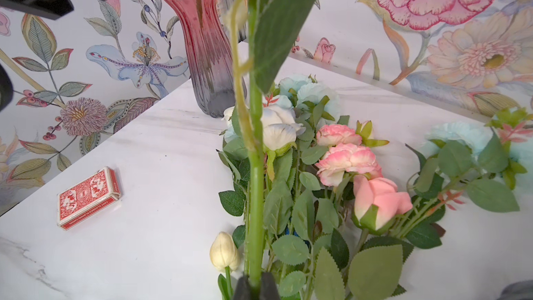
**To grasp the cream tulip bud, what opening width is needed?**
33 mm

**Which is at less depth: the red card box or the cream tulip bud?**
The cream tulip bud

